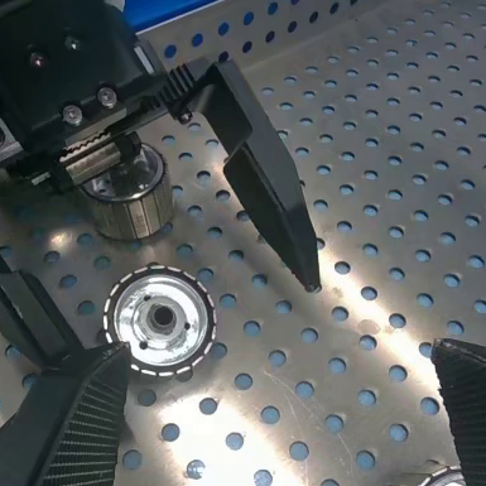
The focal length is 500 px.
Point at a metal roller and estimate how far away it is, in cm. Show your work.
Location: (130, 205)
Endpoints: (96, 224), (167, 176)
Span in pixels = √((167 - 96)² + (224 - 176)²) = 86 px
Actual span ≈ 3.6 cm
Distance = focal length × actual span / span in pixels = 500 × 3.6 / 86 = 20.9 cm
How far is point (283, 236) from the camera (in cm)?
17.5
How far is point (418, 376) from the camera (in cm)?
18.7
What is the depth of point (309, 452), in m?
0.17
